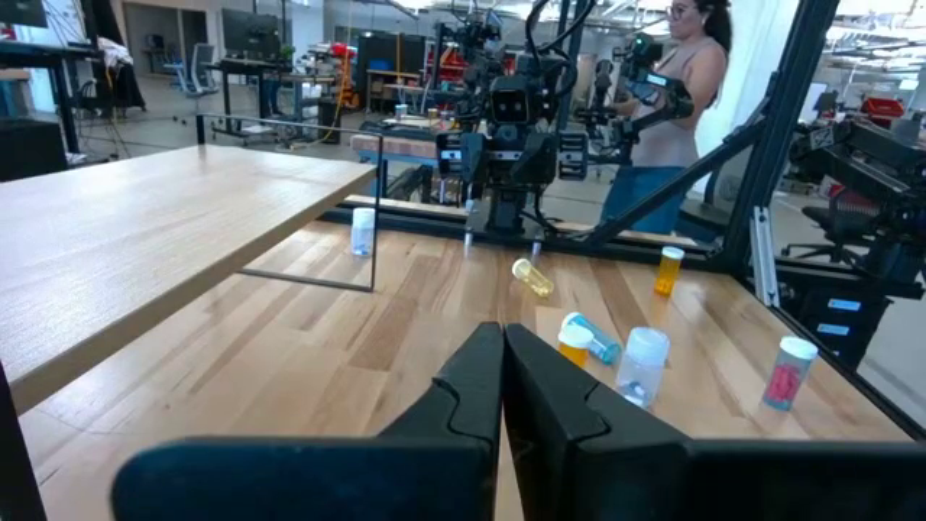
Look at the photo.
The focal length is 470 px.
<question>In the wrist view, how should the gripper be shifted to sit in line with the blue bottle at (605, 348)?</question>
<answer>12.5 cm right, 17.7 cm down</answer>
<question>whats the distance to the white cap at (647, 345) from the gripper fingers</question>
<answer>~30.4 cm</answer>
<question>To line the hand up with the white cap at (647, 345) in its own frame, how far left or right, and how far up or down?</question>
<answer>13.5 cm right, 13.4 cm down</answer>
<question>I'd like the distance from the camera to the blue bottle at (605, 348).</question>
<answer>~45.7 cm</answer>
